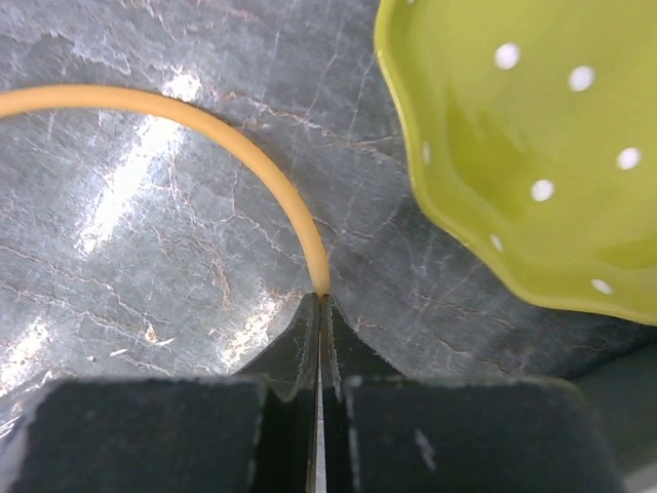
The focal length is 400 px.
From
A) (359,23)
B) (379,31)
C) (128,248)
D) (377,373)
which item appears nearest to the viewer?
(377,373)

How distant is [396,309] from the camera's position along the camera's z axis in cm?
16.7

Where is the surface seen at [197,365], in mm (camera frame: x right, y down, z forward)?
(-57, 52, 175)

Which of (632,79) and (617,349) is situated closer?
(632,79)

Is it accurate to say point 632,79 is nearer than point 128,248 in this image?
Yes

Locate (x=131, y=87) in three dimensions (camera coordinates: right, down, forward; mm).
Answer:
(-68, -56, 139)

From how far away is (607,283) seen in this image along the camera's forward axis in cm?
14.5

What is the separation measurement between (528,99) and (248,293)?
12.4cm

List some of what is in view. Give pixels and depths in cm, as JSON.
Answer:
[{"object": "slim tan rubber tube", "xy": [103, 95], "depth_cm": 13.9}, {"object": "grey marbled table", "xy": [154, 267], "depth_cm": 16.1}, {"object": "yellow-green dotted plate", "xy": [513, 154], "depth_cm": 13.7}]

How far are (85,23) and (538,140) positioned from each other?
0.517 feet

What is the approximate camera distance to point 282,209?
151 millimetres

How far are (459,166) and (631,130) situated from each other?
0.06m

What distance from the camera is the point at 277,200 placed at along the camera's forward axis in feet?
0.49

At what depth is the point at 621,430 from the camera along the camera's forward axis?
130 mm

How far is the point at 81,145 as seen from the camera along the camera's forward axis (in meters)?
0.15

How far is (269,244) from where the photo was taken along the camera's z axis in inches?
6.21

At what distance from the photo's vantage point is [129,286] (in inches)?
6.43

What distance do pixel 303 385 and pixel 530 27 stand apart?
128 mm
